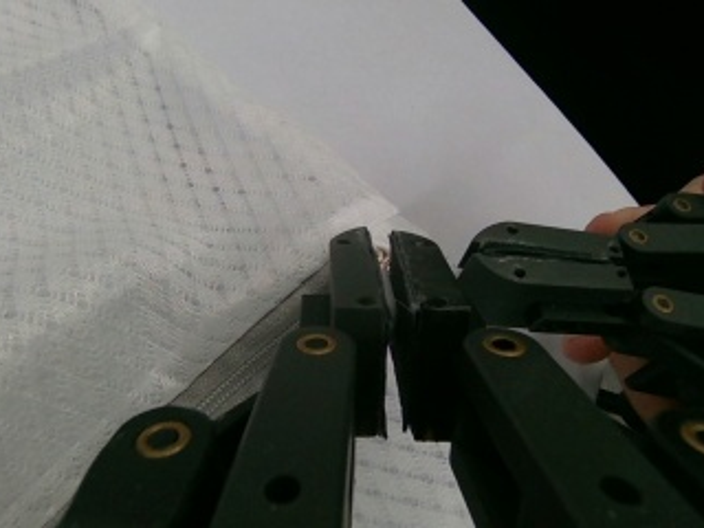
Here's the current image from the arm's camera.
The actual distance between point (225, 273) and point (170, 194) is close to 34 millimeters.
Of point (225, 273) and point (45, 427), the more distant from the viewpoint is point (225, 273).
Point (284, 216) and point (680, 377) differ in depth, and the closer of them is point (680, 377).
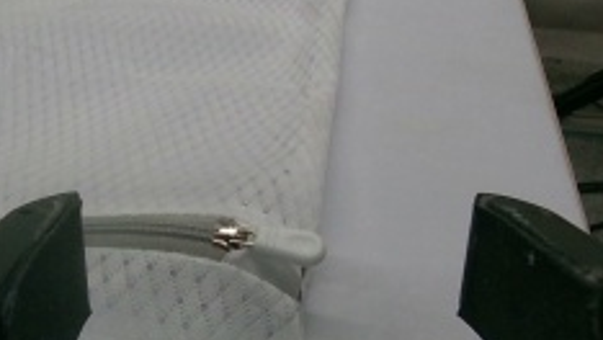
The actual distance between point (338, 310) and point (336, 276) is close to 13 millimeters.
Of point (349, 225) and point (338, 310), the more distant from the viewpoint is point (349, 225).
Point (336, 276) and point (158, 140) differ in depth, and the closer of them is point (336, 276).
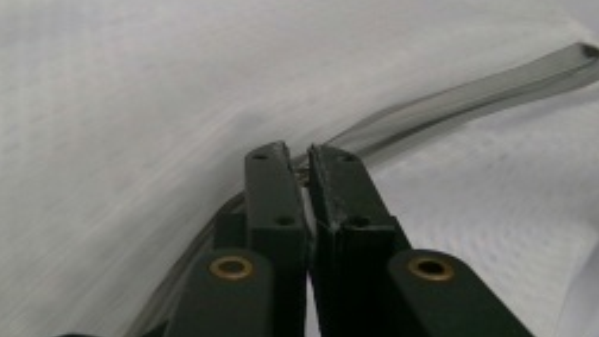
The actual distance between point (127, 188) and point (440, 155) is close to 114 millimeters.
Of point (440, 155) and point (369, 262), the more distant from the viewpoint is point (440, 155).
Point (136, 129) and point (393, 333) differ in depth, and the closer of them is point (393, 333).
